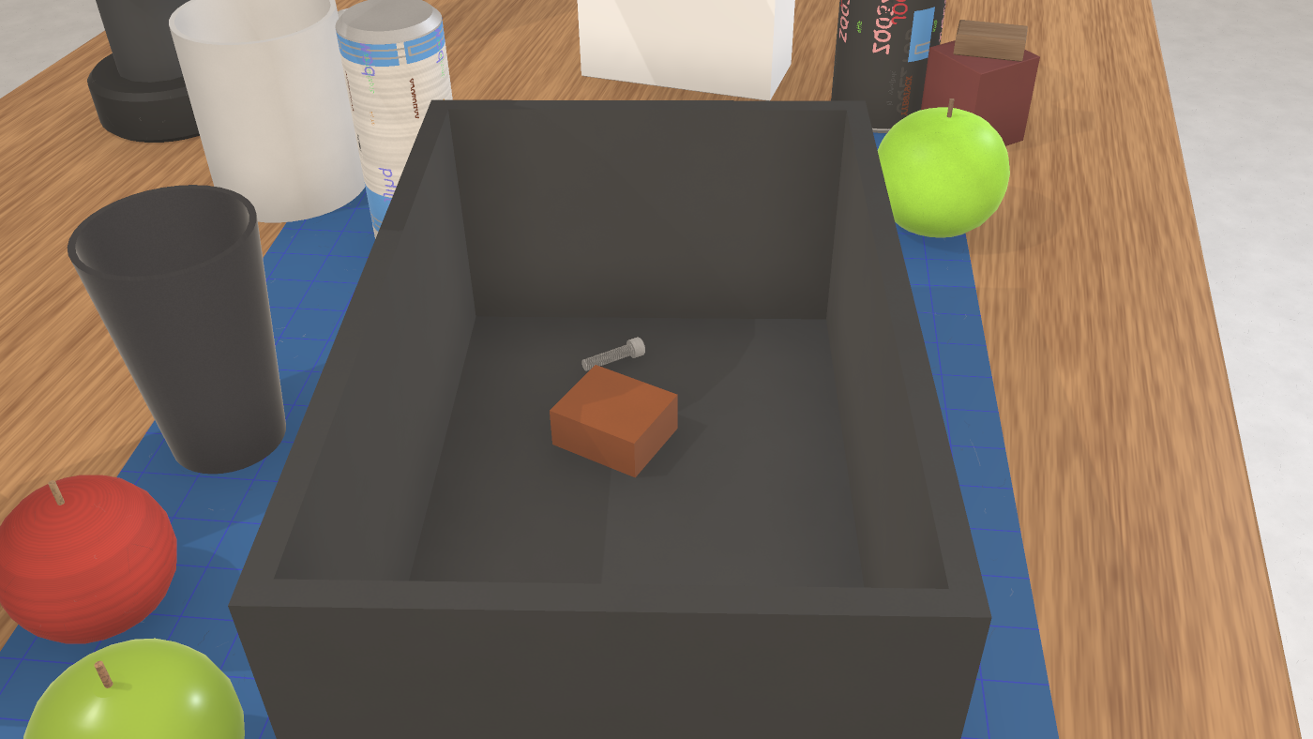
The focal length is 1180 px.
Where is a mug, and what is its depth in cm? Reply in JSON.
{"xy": [271, 102], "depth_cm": 64.5}
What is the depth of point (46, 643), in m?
0.45
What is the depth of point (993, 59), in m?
0.72
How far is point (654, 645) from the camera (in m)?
0.32
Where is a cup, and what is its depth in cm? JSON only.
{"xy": [189, 318], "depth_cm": 46.3}
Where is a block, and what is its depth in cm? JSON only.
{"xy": [990, 40], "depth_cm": 71.3}
